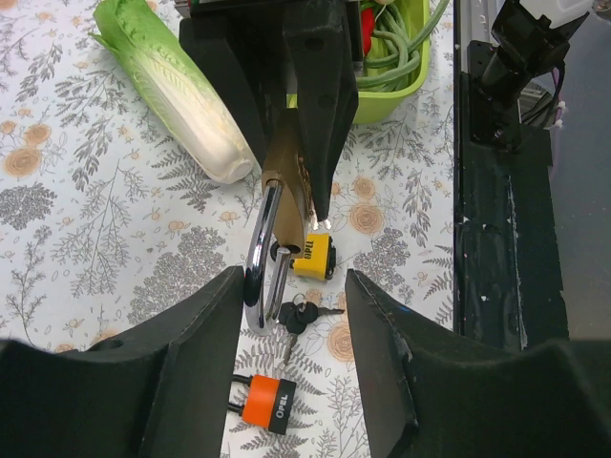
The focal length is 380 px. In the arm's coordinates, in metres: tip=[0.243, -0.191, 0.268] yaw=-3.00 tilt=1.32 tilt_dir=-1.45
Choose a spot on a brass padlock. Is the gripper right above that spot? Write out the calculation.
Brass padlock: at (284, 210)
Where the gripper would land: (276, 357)
Offset right in the image ≈ -0.004 m
Offset up in the image ≈ 0.040 m
Image right, in the arm's axes = (cos(yaw), sin(yaw)) = (cos(-3.00), sin(-3.00)) = (-0.990, -0.141)
Image up, in the arm's axes = (-sin(yaw), cos(yaw)) = (0.141, -0.990)
Move = offset right · image right + offset up · image up = -0.004 · (-0.990, -0.141) + 0.040 · (0.141, -0.990) = (0.010, -0.039) m
Goal = tip + move = (0.243, -0.191) + (0.010, -0.039) = (0.253, -0.230) m
Distance to move = √(0.010² + (-0.039)²) = 0.040 m
Lined up (within 0.02 m)? 0.040 ≥ 0.02, so no
